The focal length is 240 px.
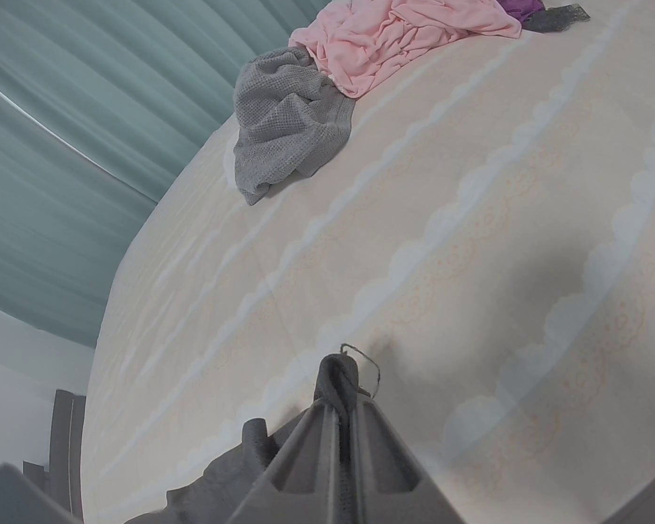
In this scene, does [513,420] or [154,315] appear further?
[154,315]

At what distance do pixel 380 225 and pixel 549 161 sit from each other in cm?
10.7

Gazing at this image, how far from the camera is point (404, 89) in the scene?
0.697 ft

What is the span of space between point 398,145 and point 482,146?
65mm

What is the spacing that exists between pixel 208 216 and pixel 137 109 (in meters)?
1.212

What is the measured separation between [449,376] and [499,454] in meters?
0.037

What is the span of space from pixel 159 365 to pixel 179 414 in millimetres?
93

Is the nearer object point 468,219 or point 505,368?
point 505,368

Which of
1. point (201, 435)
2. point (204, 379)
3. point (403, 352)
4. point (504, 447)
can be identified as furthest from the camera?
point (204, 379)

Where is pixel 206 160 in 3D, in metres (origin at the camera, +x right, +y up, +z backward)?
(-0.353, 0.296, -0.650)

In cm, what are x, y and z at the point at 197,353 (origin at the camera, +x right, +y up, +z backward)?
(-12.5, -8.6, -20.8)

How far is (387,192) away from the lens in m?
0.158

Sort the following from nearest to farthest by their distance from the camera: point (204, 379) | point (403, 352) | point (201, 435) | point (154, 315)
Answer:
point (403, 352)
point (201, 435)
point (204, 379)
point (154, 315)

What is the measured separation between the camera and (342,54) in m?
0.237

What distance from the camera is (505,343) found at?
81 mm

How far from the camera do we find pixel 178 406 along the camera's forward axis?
193mm

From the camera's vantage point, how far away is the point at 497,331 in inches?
3.36

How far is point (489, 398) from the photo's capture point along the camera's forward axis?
76 millimetres

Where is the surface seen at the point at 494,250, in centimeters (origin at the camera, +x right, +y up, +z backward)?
(7.8, 0.6, -10.0)

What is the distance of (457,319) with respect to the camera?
3.86 inches

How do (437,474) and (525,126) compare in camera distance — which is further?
(525,126)

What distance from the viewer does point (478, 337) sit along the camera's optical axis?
89mm

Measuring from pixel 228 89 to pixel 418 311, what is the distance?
145.0 centimetres
